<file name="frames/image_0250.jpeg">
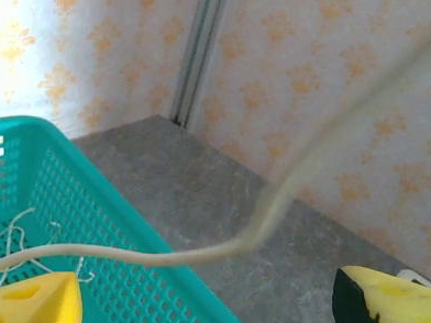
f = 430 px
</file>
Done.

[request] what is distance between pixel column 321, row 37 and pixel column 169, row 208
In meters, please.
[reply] Close to 0.34 m.
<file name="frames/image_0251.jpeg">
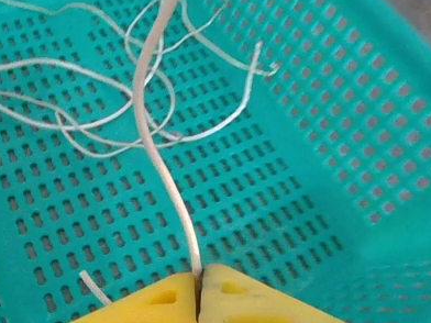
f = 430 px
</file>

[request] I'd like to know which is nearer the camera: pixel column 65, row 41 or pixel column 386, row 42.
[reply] Pixel column 386, row 42.
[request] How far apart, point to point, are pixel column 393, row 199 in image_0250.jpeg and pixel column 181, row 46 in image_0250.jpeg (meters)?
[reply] roughly 0.43 m
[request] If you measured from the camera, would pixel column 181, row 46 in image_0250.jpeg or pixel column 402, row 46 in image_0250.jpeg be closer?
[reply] Pixel column 402, row 46 in image_0250.jpeg.
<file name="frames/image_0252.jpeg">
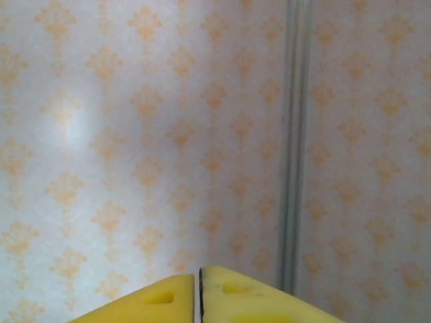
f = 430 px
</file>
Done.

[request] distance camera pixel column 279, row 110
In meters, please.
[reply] Roughly 0.91 m.
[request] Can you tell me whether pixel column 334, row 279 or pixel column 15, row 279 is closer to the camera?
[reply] Pixel column 15, row 279 is closer.
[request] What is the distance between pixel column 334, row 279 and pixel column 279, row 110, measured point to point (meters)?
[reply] It's about 0.37 m.
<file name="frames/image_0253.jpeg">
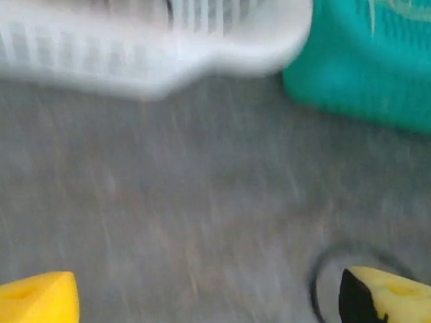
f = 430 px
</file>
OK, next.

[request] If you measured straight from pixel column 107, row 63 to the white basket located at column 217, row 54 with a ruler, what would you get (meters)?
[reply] The distance is about 0.07 m.
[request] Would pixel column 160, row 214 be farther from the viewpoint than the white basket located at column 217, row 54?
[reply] Yes
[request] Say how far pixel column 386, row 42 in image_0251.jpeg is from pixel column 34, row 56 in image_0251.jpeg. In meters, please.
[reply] My estimate is 0.23 m.
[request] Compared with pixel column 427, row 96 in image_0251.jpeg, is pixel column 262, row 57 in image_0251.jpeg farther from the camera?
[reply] Yes
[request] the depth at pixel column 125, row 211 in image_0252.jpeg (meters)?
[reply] 0.72 m, roughly.
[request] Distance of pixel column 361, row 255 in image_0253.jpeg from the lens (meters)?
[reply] The camera is 0.28 m from pixel column 361, row 255 in image_0253.jpeg.
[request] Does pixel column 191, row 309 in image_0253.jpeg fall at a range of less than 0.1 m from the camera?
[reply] No
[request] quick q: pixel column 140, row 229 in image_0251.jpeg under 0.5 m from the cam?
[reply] Yes
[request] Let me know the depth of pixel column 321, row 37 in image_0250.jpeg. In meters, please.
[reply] About 0.65 m from the camera.
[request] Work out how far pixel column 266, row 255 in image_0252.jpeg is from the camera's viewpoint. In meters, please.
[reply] 0.98 m from the camera.
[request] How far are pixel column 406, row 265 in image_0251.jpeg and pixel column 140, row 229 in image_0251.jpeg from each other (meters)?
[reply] My estimate is 0.14 m.
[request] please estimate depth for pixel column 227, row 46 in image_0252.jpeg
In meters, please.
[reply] Its depth is about 0.78 m.
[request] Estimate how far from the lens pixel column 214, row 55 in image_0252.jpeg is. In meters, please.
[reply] Around 0.77 m.
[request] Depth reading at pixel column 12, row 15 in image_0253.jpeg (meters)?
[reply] Its depth is about 0.13 m.
